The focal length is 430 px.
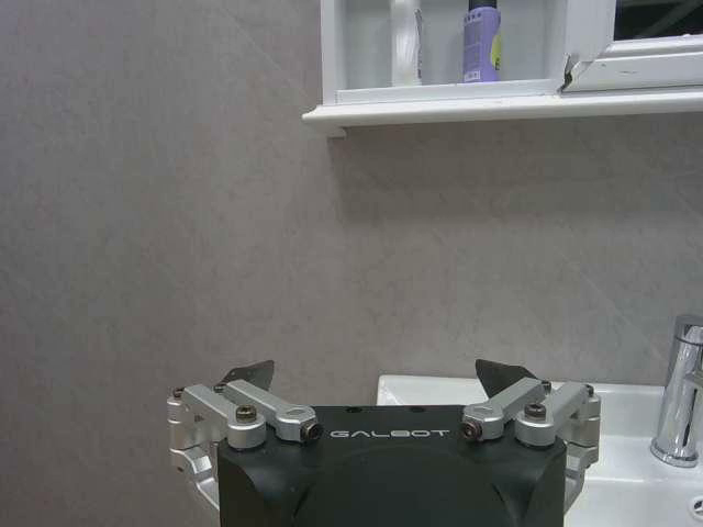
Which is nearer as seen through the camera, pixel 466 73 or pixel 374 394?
pixel 466 73

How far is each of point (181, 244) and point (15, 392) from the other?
0.461 meters

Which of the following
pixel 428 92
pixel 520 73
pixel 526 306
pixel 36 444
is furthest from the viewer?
pixel 36 444

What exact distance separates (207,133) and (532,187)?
1.605 ft

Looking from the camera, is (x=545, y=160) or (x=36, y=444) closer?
(x=545, y=160)

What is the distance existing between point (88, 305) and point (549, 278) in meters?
0.760

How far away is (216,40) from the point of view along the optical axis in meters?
0.639

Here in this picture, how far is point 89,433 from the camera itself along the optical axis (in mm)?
797

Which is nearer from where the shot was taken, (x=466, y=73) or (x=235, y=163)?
(x=466, y=73)

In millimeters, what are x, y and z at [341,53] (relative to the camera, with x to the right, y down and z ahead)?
(-16, -281, 557)

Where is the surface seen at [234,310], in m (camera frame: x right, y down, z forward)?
(-0.194, 0.066, 0.708)

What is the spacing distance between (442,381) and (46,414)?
734 mm

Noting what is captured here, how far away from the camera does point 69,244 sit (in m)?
0.737

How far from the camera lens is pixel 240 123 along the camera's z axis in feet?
2.145

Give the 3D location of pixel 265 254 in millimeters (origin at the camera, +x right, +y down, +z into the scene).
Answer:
(-139, -25, 682)

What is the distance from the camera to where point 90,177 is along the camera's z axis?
2.330 feet

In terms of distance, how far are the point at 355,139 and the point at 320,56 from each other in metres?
0.129

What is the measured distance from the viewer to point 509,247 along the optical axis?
2.034 feet

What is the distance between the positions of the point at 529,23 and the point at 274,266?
1.627 feet

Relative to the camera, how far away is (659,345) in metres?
0.610

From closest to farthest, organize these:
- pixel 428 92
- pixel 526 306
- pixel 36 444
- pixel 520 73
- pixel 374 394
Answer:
1. pixel 428 92
2. pixel 520 73
3. pixel 526 306
4. pixel 374 394
5. pixel 36 444

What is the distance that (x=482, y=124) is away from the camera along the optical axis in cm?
59.8

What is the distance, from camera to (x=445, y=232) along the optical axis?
0.631 m
